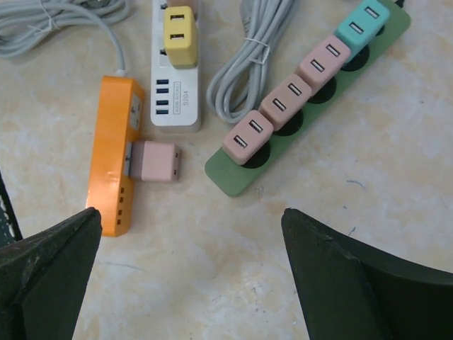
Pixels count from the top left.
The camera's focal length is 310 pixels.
[request] If I'm facing the camera, should I look to my right or left of the teal plug at (358,28) to find the yellow plug at (181,42)?
[reply] right
[request] Would a small pan to the right move the teal plug at (358,28) closer to the edge of the picture?
[reply] no
[request] If a vertical line through the gripper splits the frame and I delete the piece lacking the orange socket strip, is it the left or right piece that gets deleted?
[reply] right
[request] To set a sponge in the same half of the image as the orange socket strip, should the robot put it in the right or left half?
[reply] left
[request] Using the usual image convention with the origin at the top-left corner, which has a greater row index: the teal plug at (358,28) or the orange socket strip?
[reply] the orange socket strip
[request] If paint floods the photo upward from the bottom, does the orange socket strip stay clear of it longer than the teal plug at (358,28)?
[reply] no
